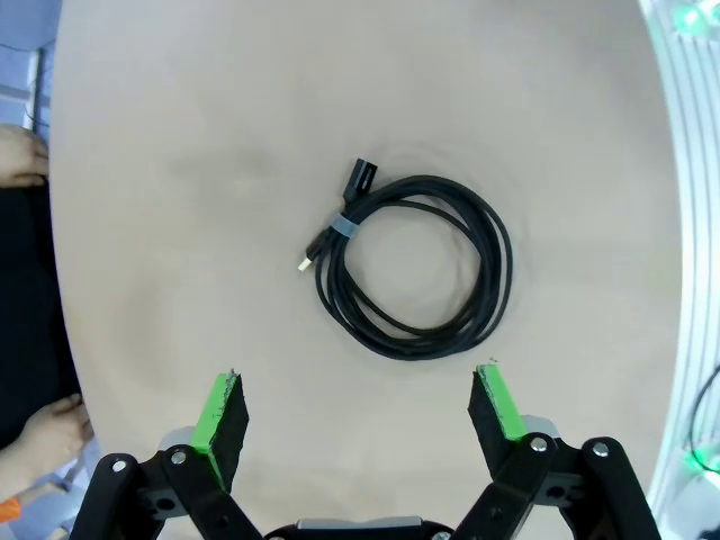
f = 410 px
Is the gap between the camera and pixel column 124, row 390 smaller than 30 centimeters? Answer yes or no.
no
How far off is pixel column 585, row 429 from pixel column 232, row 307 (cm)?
roughly 32.0 centimeters
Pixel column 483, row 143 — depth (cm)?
roughly 28.2 centimeters
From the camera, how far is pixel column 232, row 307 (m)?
roughly 0.323 meters
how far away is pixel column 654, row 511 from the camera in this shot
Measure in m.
roughly 0.453 meters
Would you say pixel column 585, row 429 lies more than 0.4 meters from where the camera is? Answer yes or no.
no
